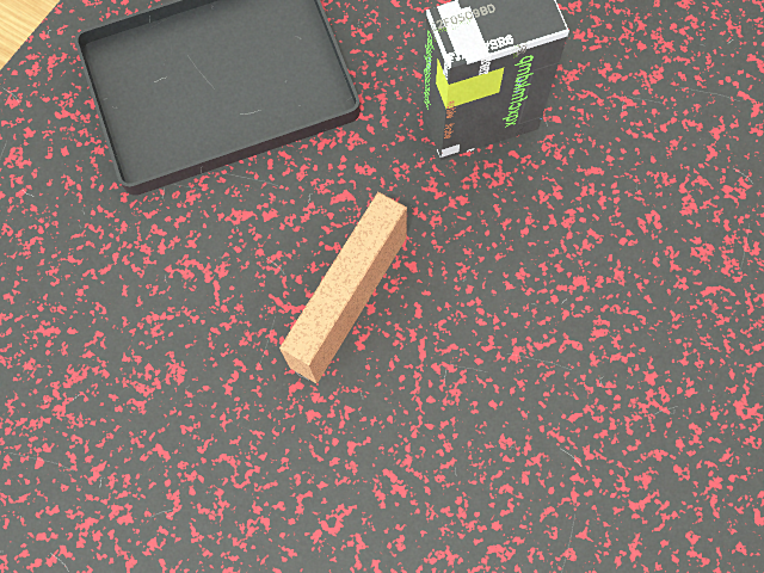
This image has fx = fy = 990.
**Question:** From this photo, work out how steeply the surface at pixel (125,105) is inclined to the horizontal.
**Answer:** 0°

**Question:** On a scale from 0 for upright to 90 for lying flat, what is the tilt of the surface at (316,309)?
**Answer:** 90°

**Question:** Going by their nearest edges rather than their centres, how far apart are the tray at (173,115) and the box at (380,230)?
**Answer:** 3 inches

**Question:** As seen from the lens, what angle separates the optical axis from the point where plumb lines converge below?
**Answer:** 16°

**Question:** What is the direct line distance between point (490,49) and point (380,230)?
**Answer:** 4 inches

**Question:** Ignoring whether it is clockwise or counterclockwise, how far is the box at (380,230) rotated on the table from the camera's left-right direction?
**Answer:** 59°

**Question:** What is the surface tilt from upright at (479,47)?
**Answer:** 90°

